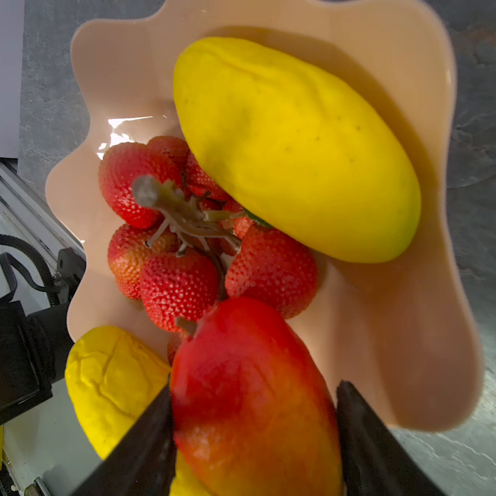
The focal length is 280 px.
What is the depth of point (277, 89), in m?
0.086
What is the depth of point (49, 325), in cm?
23.3
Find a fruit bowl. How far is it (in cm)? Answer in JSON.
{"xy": [387, 329], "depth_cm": 11.4}
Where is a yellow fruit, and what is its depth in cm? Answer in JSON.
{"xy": [288, 138], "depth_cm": 8.3}
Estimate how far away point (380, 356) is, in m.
0.116
